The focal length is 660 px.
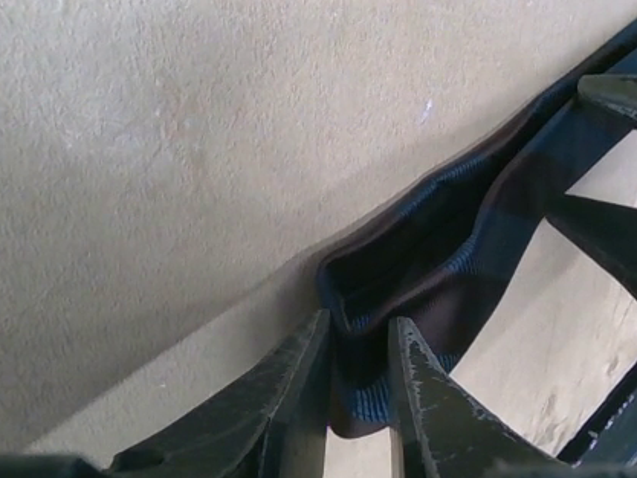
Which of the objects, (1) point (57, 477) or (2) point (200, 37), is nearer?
(1) point (57, 477)

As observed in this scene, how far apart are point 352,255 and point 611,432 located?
30.8 centimetres

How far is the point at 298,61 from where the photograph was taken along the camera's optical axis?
148mm

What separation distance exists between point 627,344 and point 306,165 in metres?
0.292

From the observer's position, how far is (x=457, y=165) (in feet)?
0.647

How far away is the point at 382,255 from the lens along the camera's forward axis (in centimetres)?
17.7

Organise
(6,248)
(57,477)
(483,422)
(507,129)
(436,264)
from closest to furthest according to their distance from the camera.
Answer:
(57,477) → (483,422) → (6,248) → (436,264) → (507,129)

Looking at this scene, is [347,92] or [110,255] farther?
[347,92]

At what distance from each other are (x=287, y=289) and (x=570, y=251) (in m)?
0.157

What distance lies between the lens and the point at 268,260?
163 mm

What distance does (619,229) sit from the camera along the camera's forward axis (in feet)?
0.732

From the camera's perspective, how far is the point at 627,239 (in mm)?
219

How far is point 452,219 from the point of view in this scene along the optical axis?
0.627 ft

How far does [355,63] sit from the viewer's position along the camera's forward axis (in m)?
0.159

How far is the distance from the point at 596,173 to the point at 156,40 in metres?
0.205

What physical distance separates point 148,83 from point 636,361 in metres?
0.370

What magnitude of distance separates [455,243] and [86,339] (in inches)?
3.91

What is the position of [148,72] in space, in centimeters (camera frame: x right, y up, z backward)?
(-3.1, 3.1, -12.7)

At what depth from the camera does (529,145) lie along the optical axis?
0.207 m

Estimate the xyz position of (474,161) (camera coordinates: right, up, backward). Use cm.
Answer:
(4.8, 2.4, -20.0)

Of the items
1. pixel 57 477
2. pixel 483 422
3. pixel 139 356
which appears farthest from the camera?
pixel 139 356

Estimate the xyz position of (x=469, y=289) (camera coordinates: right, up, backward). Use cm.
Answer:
(4.2, -1.4, -18.1)

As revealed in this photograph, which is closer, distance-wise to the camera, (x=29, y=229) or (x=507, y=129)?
(x=29, y=229)
